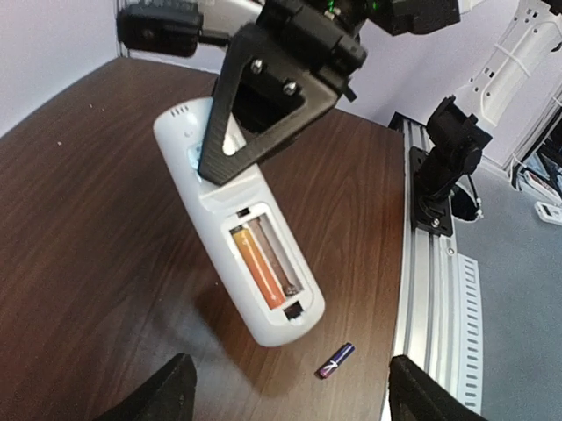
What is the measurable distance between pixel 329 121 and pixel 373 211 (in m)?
0.21

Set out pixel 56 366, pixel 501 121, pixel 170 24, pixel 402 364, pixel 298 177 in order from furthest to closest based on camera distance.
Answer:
1. pixel 501 121
2. pixel 298 177
3. pixel 56 366
4. pixel 170 24
5. pixel 402 364

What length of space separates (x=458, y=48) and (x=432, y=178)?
300 millimetres

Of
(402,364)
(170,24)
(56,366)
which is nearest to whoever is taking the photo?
(402,364)

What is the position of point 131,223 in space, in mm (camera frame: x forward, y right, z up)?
(310, -182, -4)

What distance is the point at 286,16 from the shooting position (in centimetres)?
13.1

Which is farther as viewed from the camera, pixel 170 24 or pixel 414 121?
pixel 414 121

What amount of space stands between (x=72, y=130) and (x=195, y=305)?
1.249 ft

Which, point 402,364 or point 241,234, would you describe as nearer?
point 402,364

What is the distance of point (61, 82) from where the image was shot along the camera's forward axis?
0.48m

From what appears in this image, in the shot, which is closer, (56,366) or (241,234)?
(241,234)

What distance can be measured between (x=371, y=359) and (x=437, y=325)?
0.324 feet

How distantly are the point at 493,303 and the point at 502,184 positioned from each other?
0.33 m

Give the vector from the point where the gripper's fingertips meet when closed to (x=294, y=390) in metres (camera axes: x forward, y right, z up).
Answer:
(0.144, 0.004, -0.102)

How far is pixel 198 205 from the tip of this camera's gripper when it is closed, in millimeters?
88

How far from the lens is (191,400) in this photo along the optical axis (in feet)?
0.29

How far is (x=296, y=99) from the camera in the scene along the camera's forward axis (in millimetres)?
147

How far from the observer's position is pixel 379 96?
1.856 feet

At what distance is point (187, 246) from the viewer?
0.31 m

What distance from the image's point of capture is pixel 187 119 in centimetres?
14.0

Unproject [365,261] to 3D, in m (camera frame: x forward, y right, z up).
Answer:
(0.341, 0.092, -0.050)

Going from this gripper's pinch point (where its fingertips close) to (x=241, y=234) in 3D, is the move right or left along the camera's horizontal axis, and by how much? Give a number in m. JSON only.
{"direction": "left", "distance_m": 0.024}

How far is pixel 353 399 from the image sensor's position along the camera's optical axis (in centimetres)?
23.9

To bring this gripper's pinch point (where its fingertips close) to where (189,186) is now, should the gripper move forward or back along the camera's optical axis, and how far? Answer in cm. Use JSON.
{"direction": "forward", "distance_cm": 4.7}

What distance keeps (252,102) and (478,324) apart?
362mm

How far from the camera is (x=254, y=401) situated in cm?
22.5

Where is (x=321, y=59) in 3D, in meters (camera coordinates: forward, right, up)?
(0.140, 0.018, 0.085)
